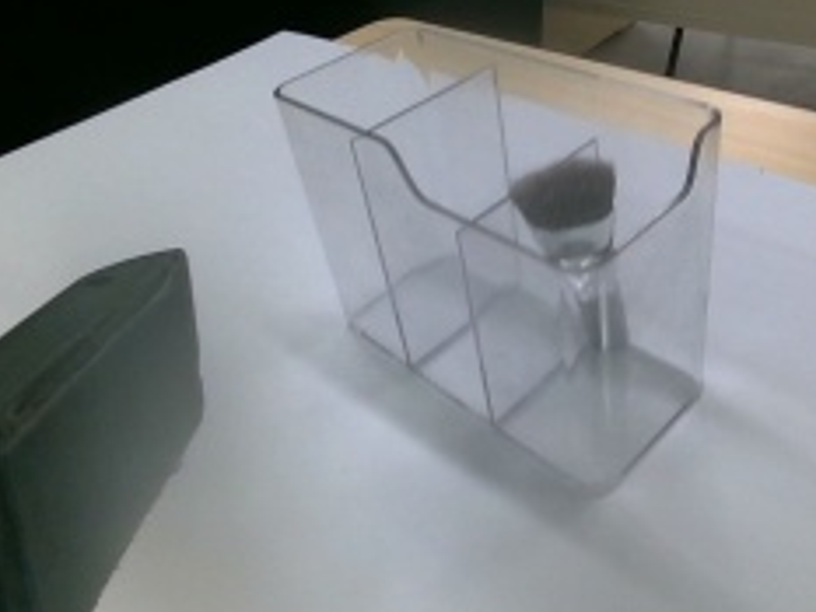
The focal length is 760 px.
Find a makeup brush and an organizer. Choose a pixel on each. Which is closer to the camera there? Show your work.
Makeup brush: at (562, 197), depth ≈ 15.0 cm
Organizer: at (541, 319), depth ≈ 19.1 cm
Compare the depths: 15.0 < 19.1
Answer: makeup brush
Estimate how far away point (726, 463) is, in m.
0.224
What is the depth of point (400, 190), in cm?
20.8
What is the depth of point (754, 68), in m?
1.928
